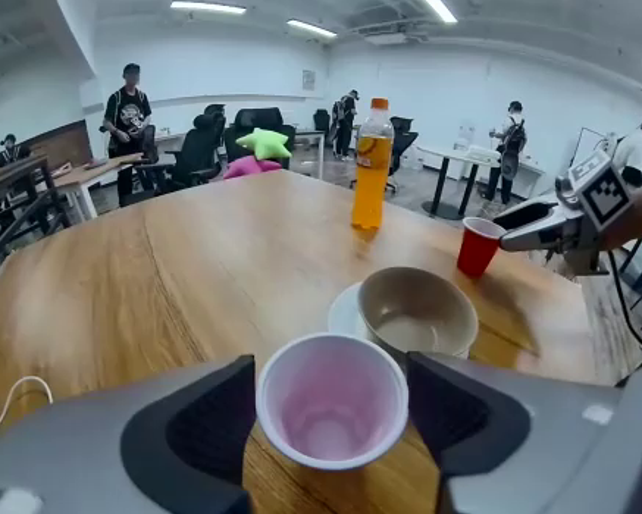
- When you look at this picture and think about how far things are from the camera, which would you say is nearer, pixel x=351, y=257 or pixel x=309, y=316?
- Pixel x=309, y=316 is nearer.
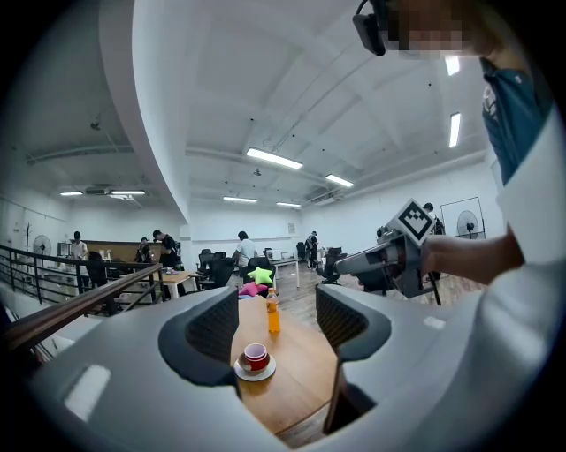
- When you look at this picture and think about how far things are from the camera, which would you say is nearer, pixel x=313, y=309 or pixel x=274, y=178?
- Pixel x=313, y=309 is nearer.
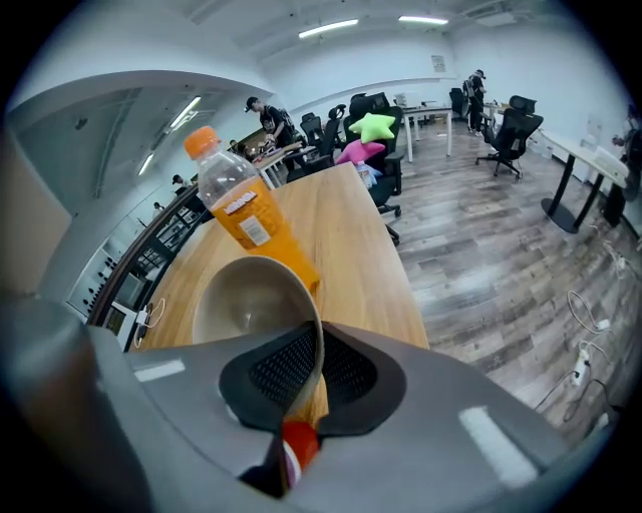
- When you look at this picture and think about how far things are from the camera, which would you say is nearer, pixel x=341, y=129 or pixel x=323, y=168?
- Pixel x=323, y=168 is nearer.
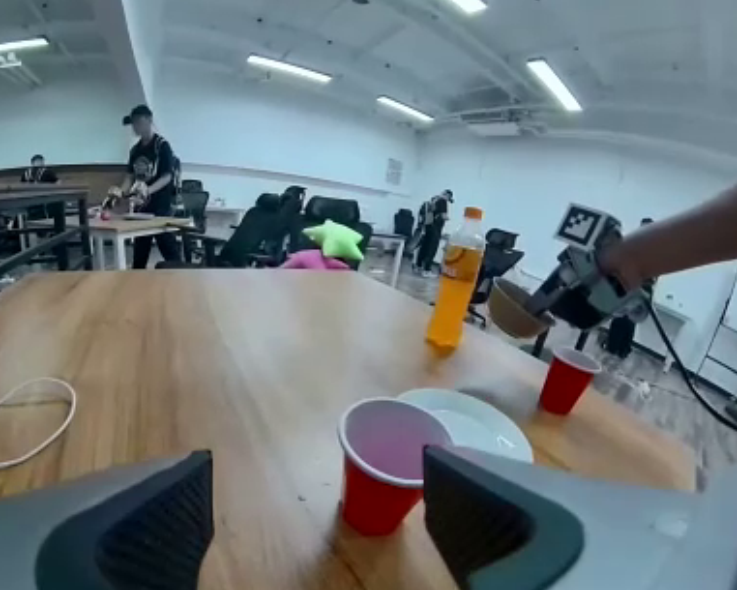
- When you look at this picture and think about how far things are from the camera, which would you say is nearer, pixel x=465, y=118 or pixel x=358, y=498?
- Pixel x=358, y=498 is nearer.
